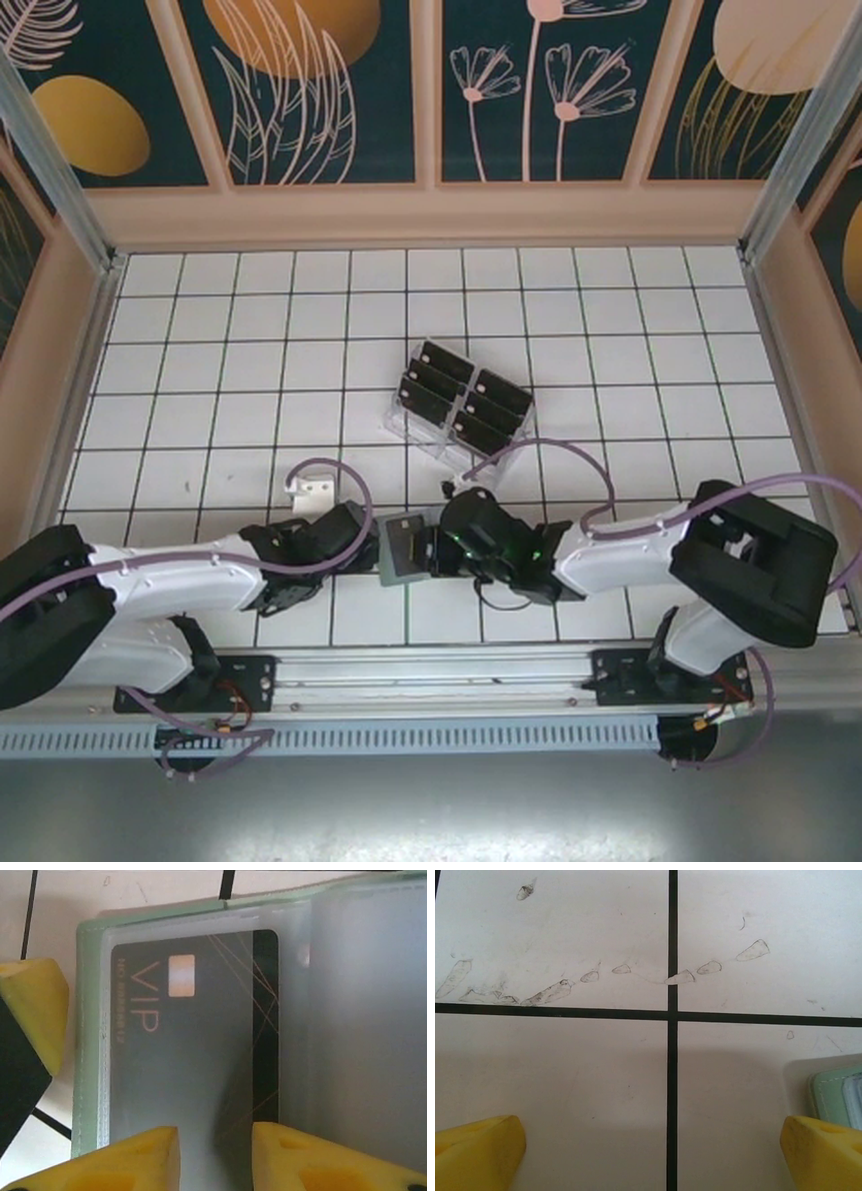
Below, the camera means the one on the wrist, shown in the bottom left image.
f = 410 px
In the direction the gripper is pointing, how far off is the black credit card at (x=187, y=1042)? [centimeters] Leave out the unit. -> 2.9
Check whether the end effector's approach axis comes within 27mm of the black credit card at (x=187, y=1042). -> Yes.
